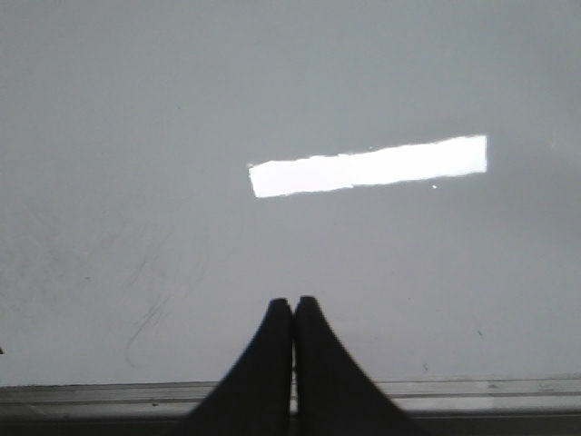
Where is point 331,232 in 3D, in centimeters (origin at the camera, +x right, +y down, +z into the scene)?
(2.5, 1.6, 29.8)

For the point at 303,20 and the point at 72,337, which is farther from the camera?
the point at 303,20

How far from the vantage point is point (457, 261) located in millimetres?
279

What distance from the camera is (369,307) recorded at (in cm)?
27.6

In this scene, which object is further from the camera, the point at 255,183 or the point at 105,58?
the point at 105,58

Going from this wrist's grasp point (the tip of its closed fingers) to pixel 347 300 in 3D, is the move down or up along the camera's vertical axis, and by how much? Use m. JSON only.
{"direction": "down", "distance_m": 0.026}

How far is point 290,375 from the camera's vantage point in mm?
80

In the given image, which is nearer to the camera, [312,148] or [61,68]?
[312,148]

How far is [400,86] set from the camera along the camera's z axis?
13.05 inches

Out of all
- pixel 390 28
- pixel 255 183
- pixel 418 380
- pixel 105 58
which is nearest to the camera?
pixel 418 380

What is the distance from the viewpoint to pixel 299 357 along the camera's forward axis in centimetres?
8.5

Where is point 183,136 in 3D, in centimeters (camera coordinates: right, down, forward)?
(-8.5, -5.5, 34.2)

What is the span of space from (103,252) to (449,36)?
0.986 feet

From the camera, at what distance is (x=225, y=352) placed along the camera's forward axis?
0.911ft

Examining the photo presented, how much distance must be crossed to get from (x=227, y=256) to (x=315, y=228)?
0.06 m

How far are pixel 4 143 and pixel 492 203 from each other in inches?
14.72

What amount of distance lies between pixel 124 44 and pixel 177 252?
19.3 centimetres

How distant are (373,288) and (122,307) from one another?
166 mm

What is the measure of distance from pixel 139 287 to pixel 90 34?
0.23 m

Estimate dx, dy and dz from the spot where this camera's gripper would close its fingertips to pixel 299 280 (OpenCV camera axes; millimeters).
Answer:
(3, 15, 171)

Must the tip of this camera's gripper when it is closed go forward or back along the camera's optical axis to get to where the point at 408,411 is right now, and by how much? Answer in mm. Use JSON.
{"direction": "forward", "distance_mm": 130}

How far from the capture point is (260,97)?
0.34 m

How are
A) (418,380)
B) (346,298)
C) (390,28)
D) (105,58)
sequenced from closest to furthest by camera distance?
(418,380), (346,298), (390,28), (105,58)

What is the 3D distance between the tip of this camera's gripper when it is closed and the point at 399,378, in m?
0.17

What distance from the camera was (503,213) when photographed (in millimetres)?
287

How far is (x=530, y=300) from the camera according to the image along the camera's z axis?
0.27 meters

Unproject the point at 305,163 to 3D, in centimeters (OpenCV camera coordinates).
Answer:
(0.8, -3.3, 32.0)
